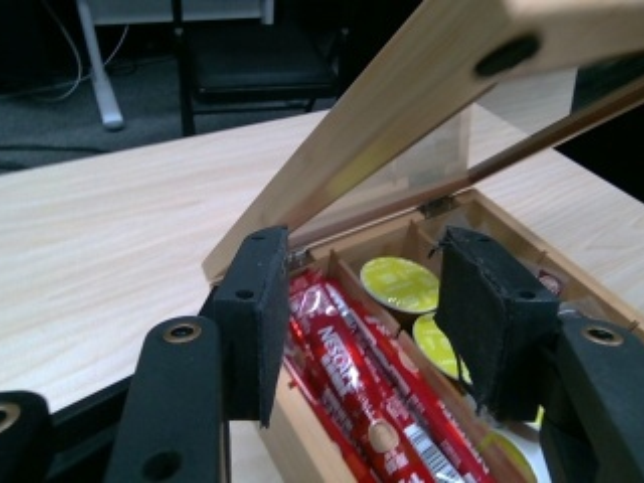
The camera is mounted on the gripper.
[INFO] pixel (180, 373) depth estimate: 6cm
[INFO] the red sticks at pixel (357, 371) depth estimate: 22cm
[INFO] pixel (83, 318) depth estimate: 32cm
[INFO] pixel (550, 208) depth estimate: 48cm
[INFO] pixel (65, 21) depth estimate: 174cm
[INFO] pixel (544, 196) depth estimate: 49cm
